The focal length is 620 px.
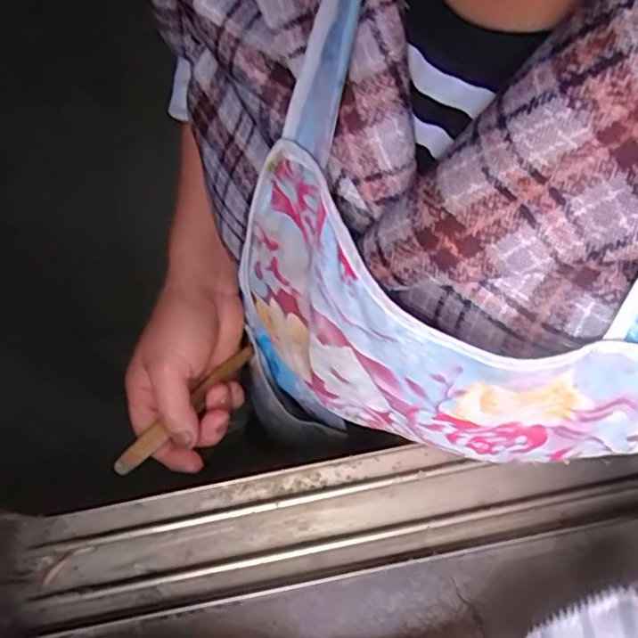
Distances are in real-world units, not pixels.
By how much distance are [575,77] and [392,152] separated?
78 millimetres

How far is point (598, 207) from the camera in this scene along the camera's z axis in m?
0.183

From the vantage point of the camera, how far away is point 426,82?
215mm

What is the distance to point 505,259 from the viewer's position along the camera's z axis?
202 mm

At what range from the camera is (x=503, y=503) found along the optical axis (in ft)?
1.210

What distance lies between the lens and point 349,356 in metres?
0.282

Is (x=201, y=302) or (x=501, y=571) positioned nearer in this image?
(x=501, y=571)

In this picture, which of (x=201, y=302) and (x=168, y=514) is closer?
(x=168, y=514)

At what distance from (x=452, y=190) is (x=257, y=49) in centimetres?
11.1

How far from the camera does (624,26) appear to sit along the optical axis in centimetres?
14.7

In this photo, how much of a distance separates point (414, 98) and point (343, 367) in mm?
125

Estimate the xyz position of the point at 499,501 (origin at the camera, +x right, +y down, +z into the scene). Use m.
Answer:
(0.108, 0.109, 0.370)

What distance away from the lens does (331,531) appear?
0.373m

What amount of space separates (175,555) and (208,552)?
0.020 meters

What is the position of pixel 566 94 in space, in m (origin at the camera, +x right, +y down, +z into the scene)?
(0.064, -0.058, 0.161)

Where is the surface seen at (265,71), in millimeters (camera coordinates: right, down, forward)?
(-21, -100, 251)

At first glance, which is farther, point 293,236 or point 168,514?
point 168,514

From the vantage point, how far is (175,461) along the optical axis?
43.0 cm

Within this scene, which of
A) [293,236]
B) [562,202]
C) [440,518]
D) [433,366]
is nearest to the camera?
[562,202]

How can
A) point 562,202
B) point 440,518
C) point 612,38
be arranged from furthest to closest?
1. point 440,518
2. point 562,202
3. point 612,38

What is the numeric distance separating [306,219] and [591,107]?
130mm

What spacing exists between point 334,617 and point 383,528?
0.060 meters

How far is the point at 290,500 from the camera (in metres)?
0.376
